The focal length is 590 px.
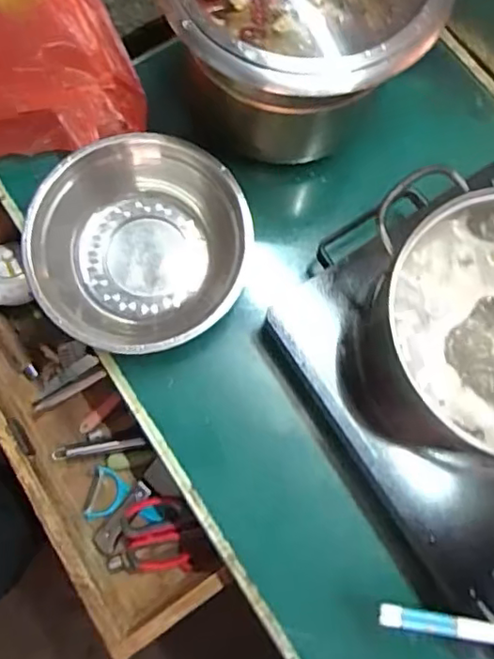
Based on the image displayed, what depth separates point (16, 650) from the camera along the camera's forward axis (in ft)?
4.844

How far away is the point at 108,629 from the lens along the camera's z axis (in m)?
0.665

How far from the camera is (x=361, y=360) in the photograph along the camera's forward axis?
2.132ft

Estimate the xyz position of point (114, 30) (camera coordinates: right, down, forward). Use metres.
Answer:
(-0.165, -0.372, 0.687)

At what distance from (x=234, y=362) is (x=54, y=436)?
0.929 ft

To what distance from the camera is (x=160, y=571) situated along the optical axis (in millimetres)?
767

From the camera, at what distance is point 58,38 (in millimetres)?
638

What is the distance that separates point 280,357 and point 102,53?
1.376 feet

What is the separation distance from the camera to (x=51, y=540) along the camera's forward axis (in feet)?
2.164

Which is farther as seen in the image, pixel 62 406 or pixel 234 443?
pixel 62 406

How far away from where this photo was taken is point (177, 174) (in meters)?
0.630

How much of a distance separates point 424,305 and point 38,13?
0.525 meters

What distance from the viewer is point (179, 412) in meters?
0.697

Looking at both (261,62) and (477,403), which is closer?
(261,62)

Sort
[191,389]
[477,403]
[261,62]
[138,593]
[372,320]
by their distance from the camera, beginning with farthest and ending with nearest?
[138,593]
[191,389]
[372,320]
[477,403]
[261,62]

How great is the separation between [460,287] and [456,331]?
4.1 cm

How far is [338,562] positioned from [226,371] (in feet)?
0.745

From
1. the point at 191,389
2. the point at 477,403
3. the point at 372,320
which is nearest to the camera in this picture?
the point at 477,403

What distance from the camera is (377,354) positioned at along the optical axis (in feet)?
2.085

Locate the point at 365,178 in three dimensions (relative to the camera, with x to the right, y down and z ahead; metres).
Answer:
(0.161, -0.206, 0.789)

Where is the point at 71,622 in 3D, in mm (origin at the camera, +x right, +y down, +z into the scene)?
(-431, 708, 1516)

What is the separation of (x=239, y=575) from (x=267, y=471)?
0.109m
